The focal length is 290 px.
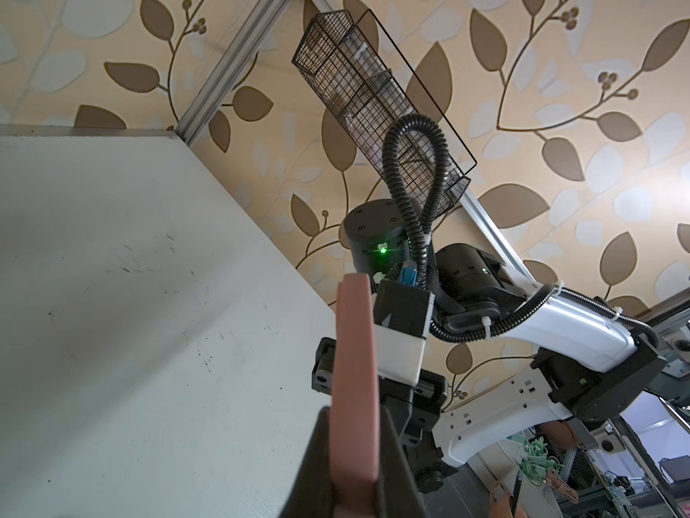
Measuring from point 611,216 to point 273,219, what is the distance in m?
0.771

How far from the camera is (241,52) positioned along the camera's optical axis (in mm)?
626

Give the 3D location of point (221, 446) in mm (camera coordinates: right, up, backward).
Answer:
(-154, -219, -365)

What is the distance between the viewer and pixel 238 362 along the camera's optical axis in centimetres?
45.0

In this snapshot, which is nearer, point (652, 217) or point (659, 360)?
point (659, 360)

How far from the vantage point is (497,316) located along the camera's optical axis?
0.850 feet

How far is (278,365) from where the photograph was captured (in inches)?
19.91

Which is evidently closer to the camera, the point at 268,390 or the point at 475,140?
the point at 268,390

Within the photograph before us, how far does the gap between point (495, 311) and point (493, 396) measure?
0.252 m

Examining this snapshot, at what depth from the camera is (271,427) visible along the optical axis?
0.431 meters

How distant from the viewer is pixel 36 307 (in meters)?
0.312

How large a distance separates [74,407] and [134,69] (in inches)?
19.21

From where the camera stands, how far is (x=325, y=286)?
0.796 metres

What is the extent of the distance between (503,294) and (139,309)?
435mm

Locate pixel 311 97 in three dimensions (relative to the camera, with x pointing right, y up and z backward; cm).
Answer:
(-7.4, 34.0, -65.2)

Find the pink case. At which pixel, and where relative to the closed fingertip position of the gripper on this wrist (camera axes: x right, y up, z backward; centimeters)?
(353, 380), offset (0.0, 2.3, 2.2)

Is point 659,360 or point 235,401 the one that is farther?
point 235,401

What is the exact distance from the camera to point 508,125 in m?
0.579
